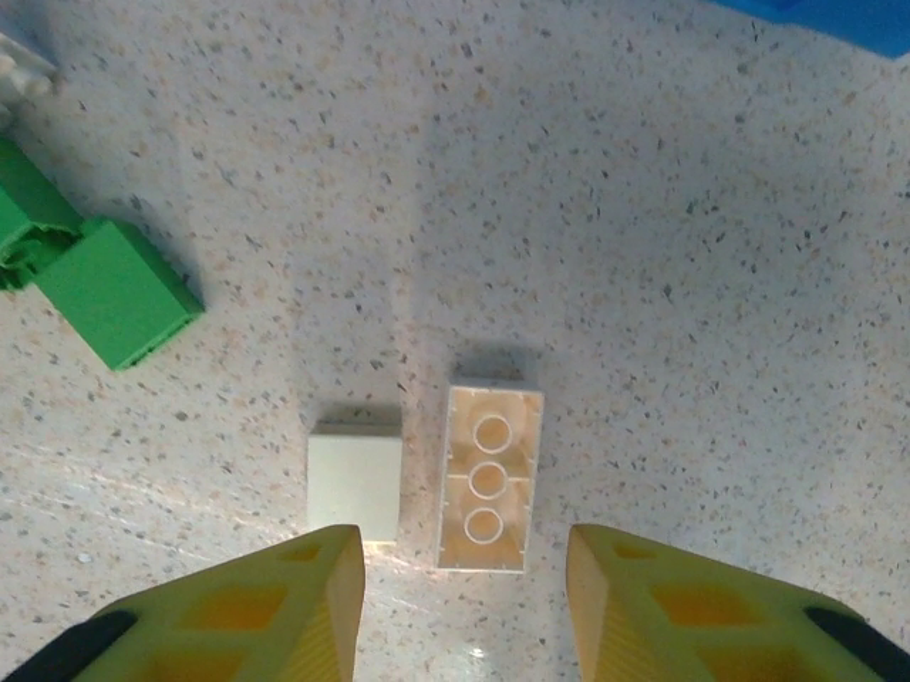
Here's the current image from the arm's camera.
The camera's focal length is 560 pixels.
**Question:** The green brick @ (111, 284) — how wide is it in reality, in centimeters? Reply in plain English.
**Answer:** To grasp the green brick @ (111, 284), the gripper must open about 3.9 cm.

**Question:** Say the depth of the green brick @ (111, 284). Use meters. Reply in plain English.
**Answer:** The z-distance from the camera to the green brick @ (111, 284) is 0.173 m.

